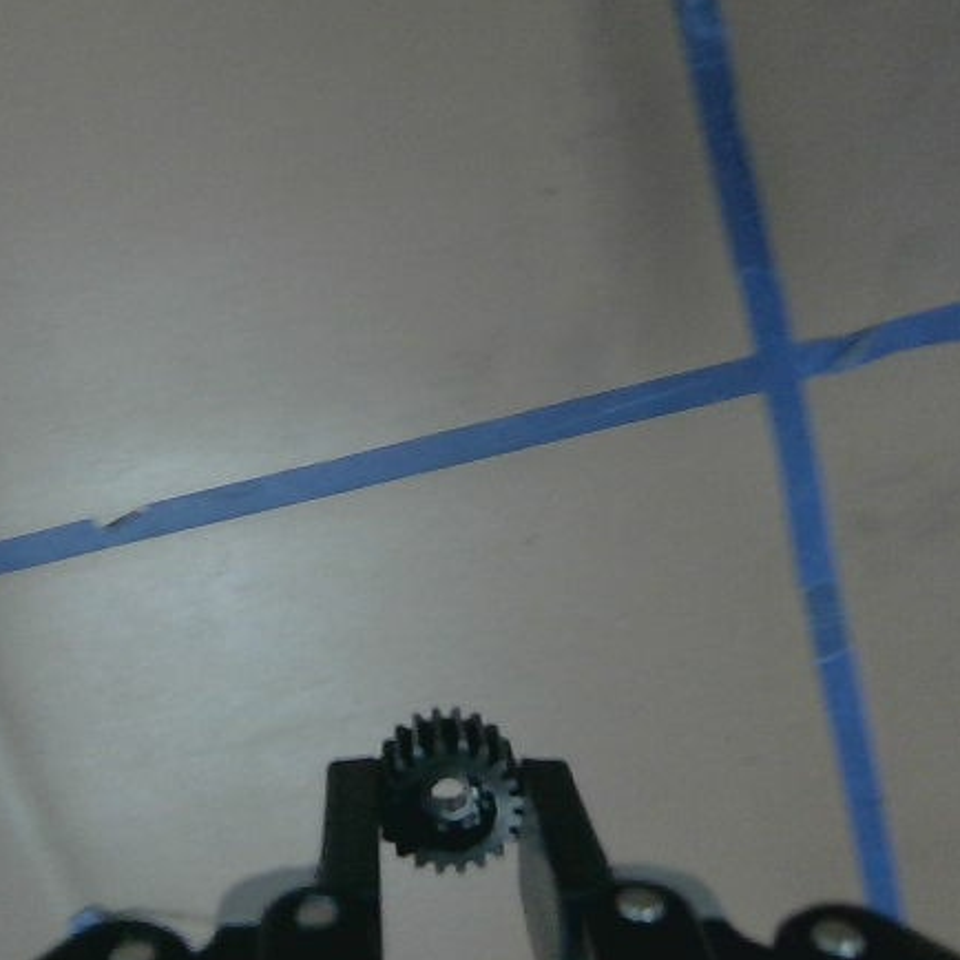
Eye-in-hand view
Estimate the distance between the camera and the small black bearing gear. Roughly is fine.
154 millimetres from the camera.
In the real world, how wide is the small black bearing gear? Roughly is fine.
It's about 20 millimetres across.
